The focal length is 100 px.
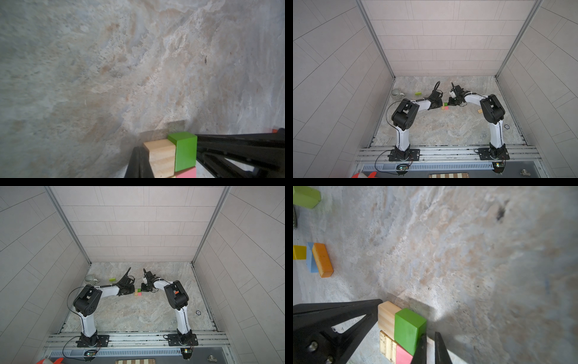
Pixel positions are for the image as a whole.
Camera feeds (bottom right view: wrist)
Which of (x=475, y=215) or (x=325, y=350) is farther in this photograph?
(x=325, y=350)

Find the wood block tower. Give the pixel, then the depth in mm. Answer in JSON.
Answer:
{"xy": [399, 334], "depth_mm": 100}

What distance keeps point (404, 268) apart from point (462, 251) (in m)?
0.061

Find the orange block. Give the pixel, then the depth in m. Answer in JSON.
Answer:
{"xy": [323, 261], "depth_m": 0.195}

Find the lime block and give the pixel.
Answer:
(306, 196)

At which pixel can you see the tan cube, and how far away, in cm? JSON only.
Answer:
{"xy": [386, 317], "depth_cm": 11.1}

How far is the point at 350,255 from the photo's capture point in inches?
6.25

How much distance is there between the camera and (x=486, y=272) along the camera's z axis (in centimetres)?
6.9

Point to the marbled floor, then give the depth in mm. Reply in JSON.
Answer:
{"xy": [462, 263], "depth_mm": 76}

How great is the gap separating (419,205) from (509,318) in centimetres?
10.8

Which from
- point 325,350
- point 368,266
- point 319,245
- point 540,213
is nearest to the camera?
point 540,213

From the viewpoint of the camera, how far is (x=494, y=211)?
0.062 metres

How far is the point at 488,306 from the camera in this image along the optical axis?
0.235 ft

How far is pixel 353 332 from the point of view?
113mm

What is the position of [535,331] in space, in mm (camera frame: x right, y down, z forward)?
(64, 28, 61)

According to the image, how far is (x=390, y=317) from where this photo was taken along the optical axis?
0.350 ft

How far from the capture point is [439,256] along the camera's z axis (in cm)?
8.5

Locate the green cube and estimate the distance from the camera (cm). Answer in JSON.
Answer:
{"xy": [408, 327], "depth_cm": 9.1}

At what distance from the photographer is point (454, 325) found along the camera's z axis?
87mm

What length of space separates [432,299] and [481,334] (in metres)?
0.047

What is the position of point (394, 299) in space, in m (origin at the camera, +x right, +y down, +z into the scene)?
(-0.043, 0.020, 0.122)

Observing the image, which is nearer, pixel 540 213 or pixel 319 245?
pixel 540 213

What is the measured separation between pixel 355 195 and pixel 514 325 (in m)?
0.212
